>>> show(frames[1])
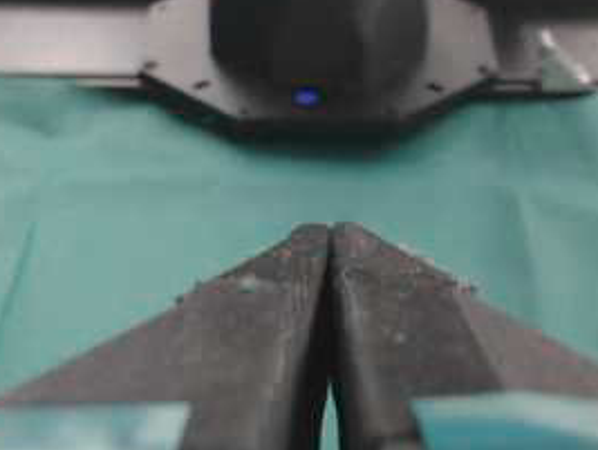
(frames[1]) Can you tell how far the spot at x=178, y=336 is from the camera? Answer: 12.3 cm
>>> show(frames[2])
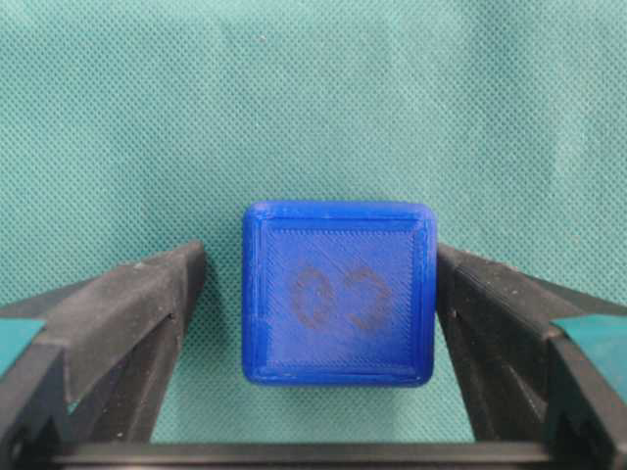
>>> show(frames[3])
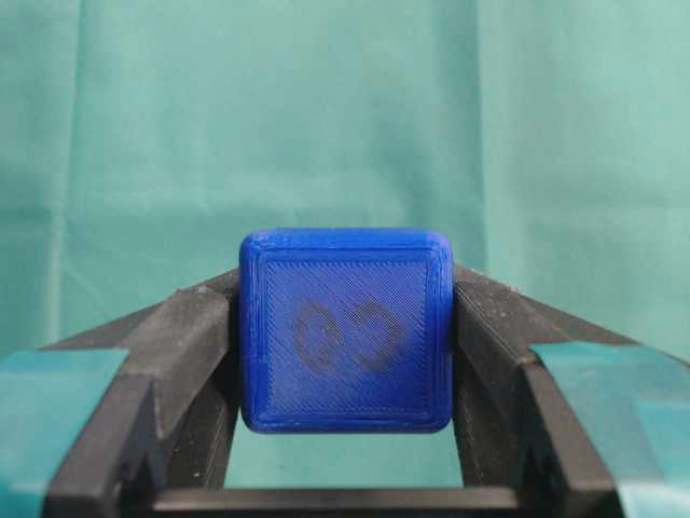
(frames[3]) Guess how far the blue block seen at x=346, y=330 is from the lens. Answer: 13.6 cm
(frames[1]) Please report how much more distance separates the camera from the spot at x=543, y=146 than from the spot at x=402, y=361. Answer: 64.7 cm
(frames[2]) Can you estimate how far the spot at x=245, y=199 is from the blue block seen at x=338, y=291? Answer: 4.6 cm
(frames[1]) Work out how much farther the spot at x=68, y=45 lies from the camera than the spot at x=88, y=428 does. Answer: 77.6 cm
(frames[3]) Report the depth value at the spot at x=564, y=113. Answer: 41.3 cm
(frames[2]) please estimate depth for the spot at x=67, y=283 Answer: 17.2 cm
